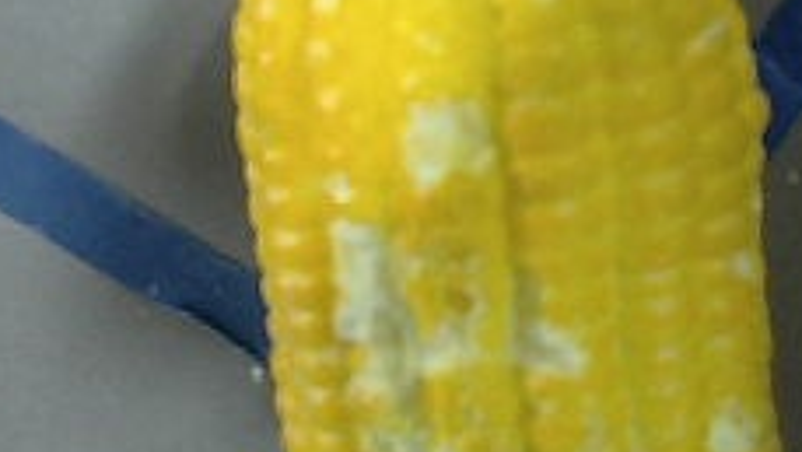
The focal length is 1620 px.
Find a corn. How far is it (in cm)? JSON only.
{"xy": [499, 89], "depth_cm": 14.2}
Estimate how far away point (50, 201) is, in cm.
19.4
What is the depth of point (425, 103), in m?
0.142
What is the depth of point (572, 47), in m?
0.144
